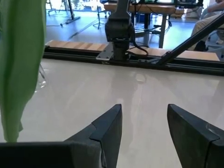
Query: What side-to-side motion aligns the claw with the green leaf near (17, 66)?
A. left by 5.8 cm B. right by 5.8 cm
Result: A
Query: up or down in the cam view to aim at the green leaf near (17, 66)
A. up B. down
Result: A
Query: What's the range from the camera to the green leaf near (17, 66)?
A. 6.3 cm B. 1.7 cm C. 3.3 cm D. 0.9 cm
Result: A
